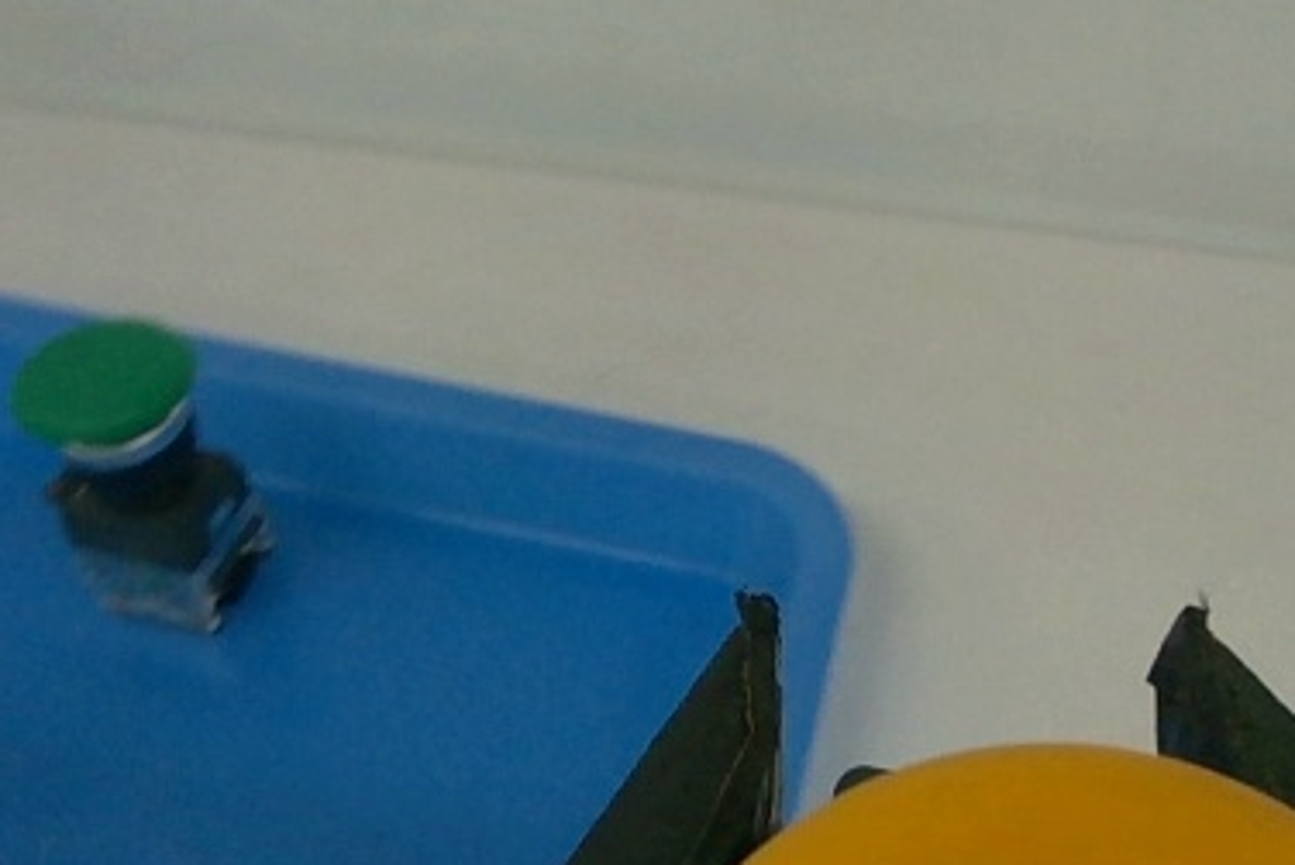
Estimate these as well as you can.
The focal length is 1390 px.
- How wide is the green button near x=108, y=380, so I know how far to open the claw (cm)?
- 3.8 cm
